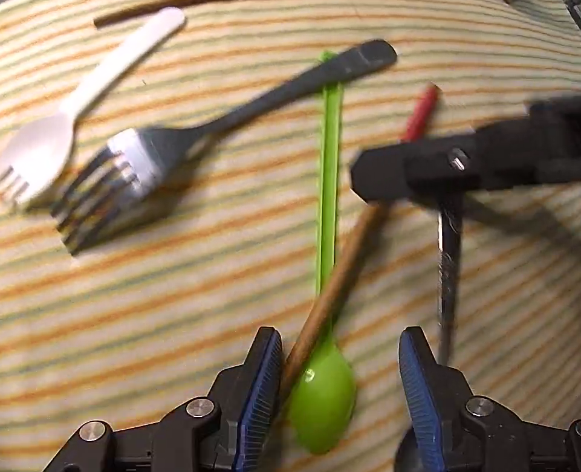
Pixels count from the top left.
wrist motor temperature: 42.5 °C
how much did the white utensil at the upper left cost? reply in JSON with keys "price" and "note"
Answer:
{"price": null, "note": "can't tell the price from a photo"}
Give the depth of the spot at pixel column 378, row 192 relative to the camera.
Answer:
Looks like 4.6 inches.
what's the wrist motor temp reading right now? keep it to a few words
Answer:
42.5 °C
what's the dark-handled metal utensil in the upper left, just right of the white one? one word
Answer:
Fork
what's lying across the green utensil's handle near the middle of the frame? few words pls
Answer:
a brown stick with a red end
Estimate depth: the spot at pixel column 558, row 105.
Answer:
Depth: 2.1 inches.
how much further back is the green spoon near column 325, row 396 compared to the spot at pixel column 556, row 446
Answer:
2.6 inches behind.
How far does the spot at pixel column 521, row 144 lie from the point of view of this shot?
Answer:
2.7 inches.
